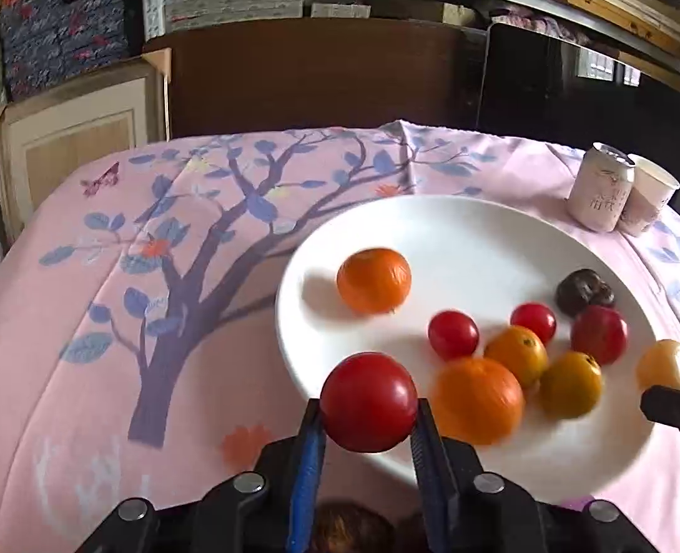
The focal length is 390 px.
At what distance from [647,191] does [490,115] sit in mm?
732

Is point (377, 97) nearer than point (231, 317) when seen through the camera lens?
No

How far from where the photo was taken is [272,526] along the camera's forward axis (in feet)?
0.203

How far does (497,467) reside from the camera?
161mm

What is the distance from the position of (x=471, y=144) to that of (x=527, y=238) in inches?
9.84

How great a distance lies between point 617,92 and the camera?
0.882 meters

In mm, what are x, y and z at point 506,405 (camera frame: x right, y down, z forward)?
(74, 56, 152)

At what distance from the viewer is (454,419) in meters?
0.155

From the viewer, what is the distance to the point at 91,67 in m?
0.881

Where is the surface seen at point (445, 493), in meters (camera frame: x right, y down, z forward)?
(0.021, 0.044, 0.068)

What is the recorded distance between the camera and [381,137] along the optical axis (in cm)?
47.0

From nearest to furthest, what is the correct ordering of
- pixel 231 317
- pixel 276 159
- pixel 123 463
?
pixel 123 463 < pixel 231 317 < pixel 276 159

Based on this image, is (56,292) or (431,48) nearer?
(56,292)

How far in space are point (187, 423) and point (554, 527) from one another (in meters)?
0.186

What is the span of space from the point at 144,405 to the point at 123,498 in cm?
5.8

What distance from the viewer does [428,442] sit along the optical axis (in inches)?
3.49

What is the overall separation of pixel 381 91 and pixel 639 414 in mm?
1018

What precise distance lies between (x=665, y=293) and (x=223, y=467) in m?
0.410

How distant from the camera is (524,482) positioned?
0.485 feet

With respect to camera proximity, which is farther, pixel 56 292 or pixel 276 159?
pixel 276 159

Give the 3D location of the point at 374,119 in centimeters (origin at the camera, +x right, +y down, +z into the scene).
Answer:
(9.3, -44.8, 103.0)

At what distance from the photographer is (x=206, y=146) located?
45.3 cm

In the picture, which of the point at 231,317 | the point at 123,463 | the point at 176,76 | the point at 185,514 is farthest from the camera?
the point at 176,76
